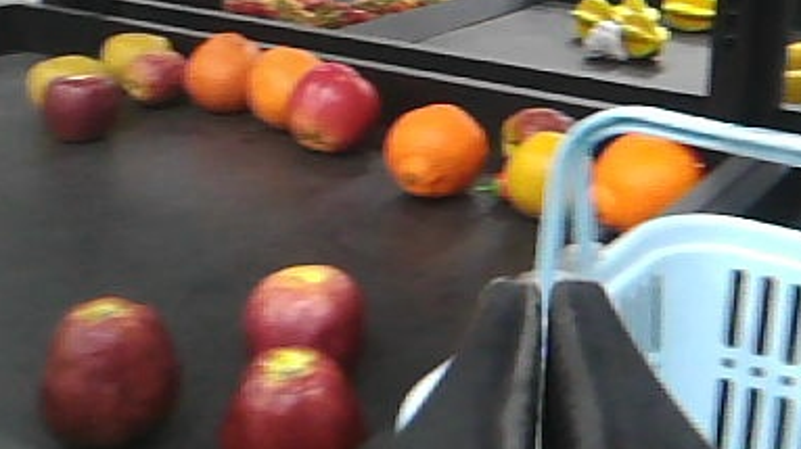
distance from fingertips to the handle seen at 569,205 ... 36 centimeters.
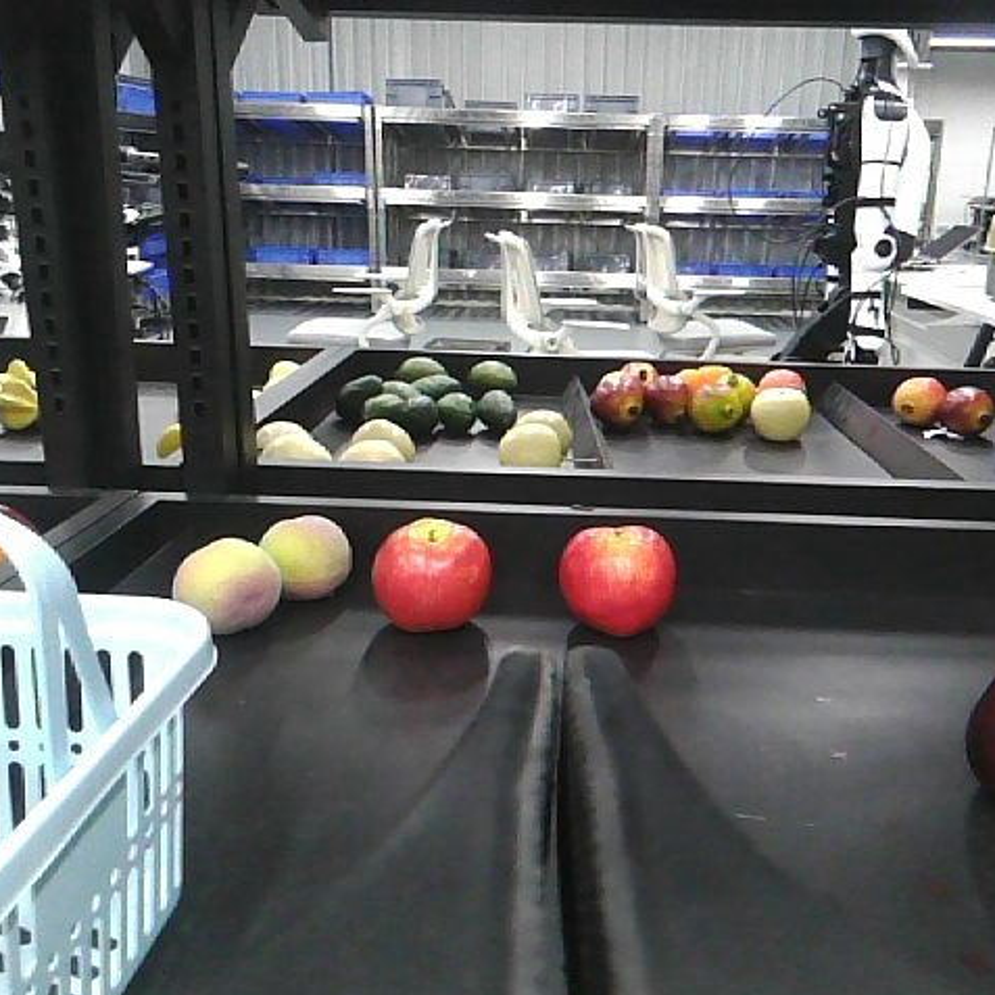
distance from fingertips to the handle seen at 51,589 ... 30 centimeters.
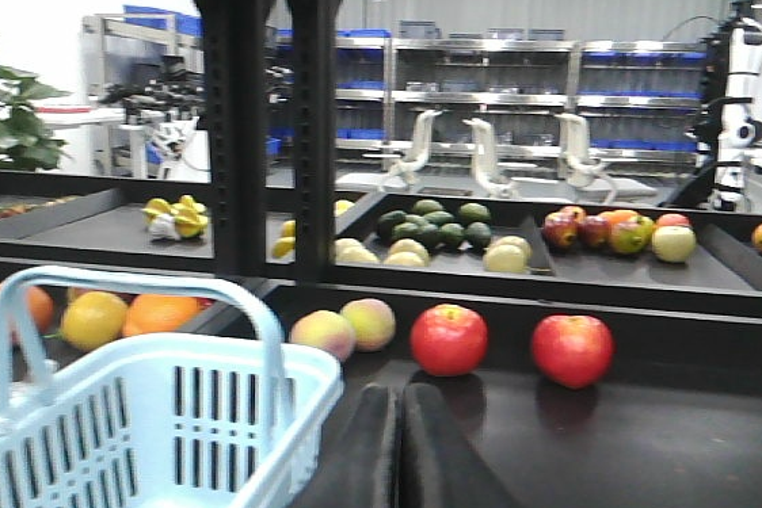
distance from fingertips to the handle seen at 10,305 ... 38 centimeters.
